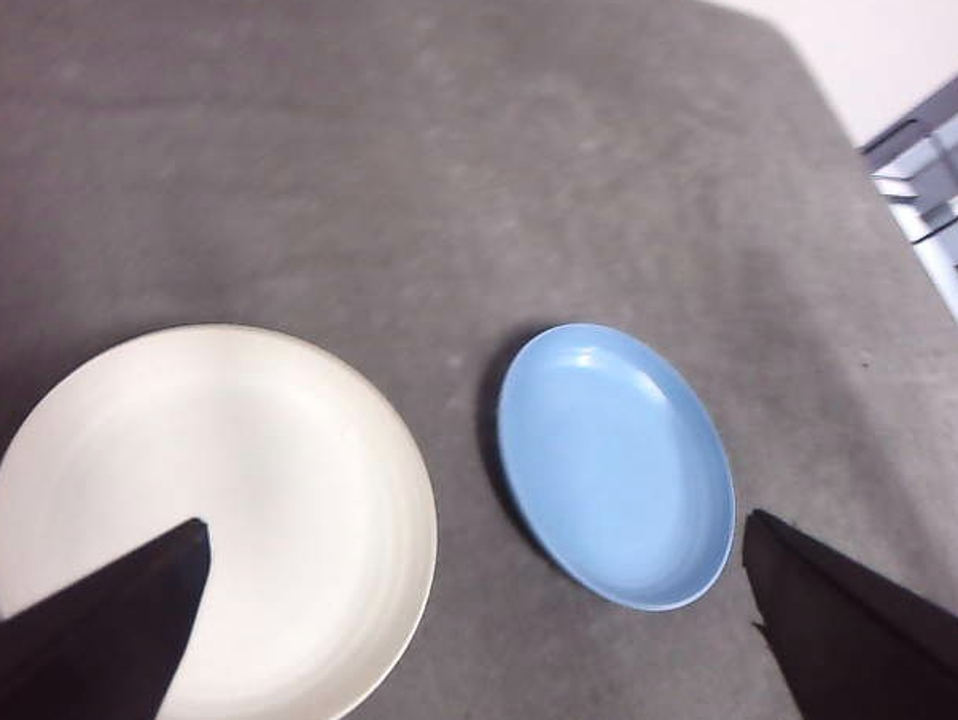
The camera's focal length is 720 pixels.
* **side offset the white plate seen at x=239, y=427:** Left 5.1 in.
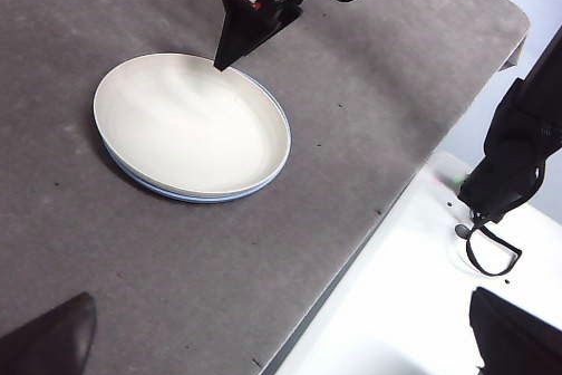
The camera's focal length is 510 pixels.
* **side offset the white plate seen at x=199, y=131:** Left 3.7 in.
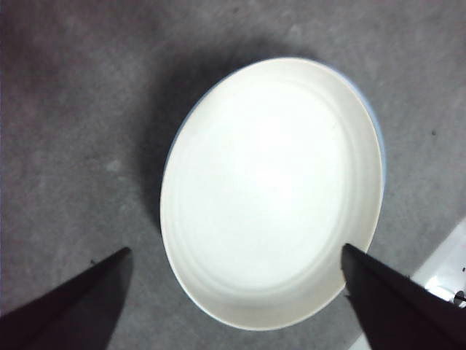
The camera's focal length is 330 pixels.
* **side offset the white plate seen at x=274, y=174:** Right 1.1 in.
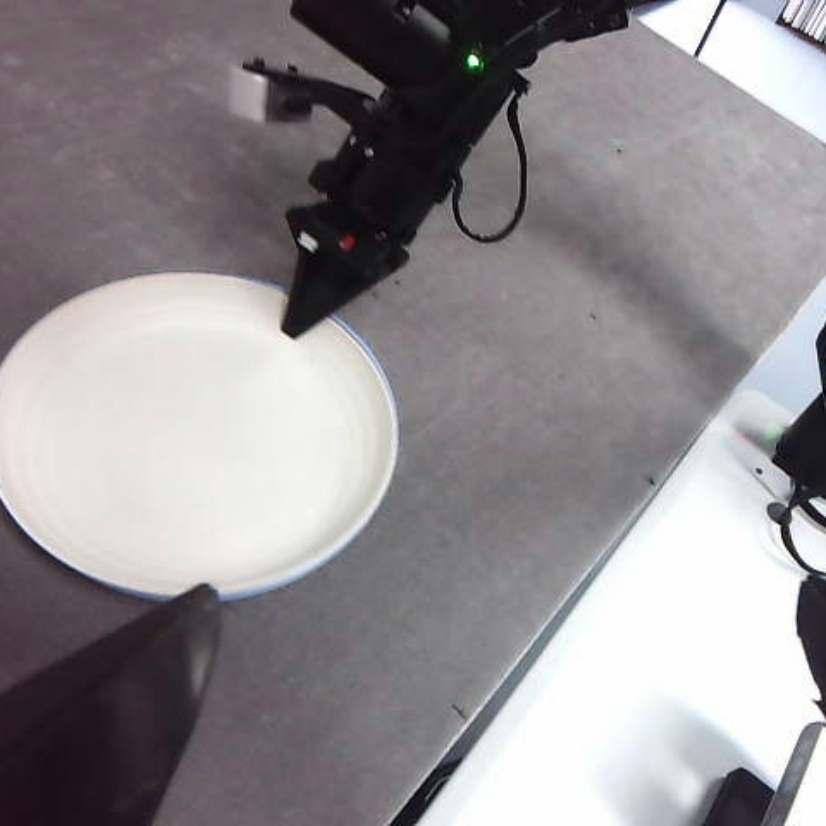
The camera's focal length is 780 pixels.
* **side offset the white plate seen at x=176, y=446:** Left 7.9 in.
